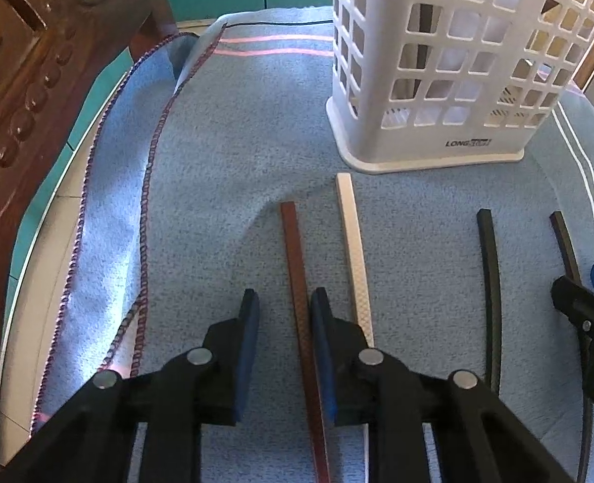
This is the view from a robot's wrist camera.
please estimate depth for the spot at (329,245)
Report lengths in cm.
13.7
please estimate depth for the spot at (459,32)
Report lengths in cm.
8.5
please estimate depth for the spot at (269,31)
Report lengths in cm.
19.6
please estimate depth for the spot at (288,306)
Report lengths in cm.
12.4
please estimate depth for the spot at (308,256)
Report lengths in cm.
13.4
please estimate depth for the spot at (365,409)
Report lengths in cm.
6.4
